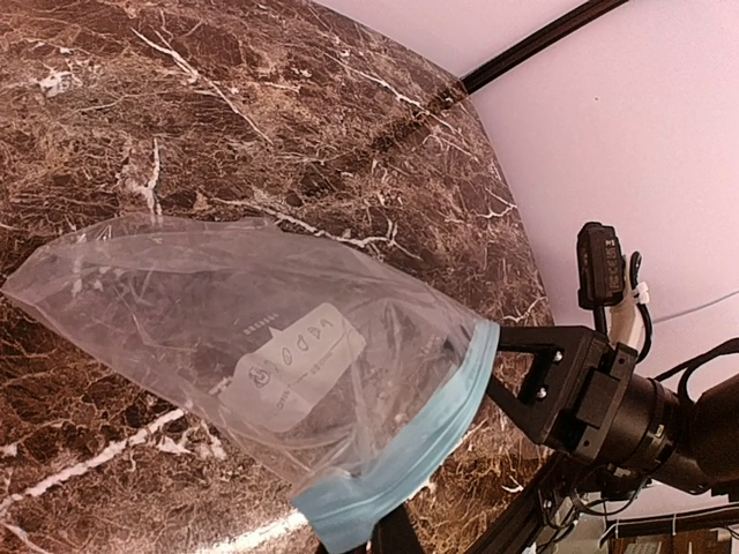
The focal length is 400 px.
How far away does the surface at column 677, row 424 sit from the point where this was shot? 6.6 inches
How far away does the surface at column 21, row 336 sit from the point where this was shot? 6.2 inches
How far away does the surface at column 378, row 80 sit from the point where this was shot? 19.5 inches
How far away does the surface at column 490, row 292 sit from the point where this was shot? 19.9 inches
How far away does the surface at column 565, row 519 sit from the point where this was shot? 18.0 inches
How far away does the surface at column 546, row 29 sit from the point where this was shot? 25.3 inches
